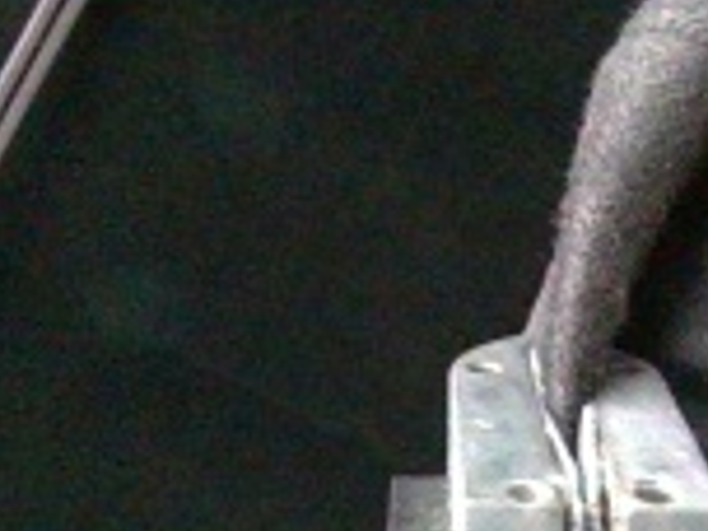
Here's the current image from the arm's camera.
Between the spot at column 174, row 249 and the spot at column 547, row 100, what's the distance (m)? Format: JSON
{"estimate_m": 0.52}
Compute the depth of the spot at column 449, row 253 in camera coordinates. Measure in m. Format: JSON
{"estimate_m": 1.34}
Tell me the distance from the camera to the spot at column 123, row 412. Measure in m. Format: JSON
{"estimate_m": 1.24}
